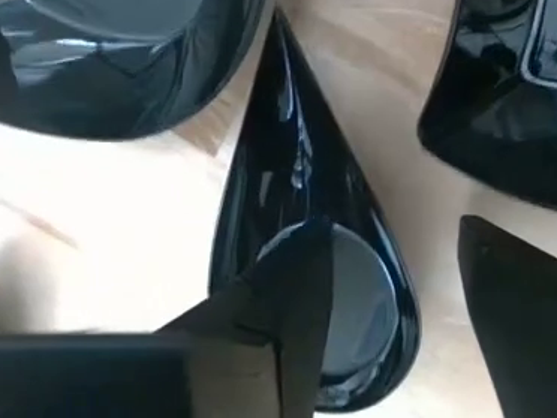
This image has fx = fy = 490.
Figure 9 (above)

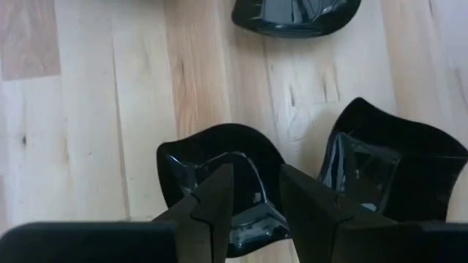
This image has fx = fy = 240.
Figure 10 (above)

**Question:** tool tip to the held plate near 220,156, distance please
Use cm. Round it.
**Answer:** Approx. 6 centimeters

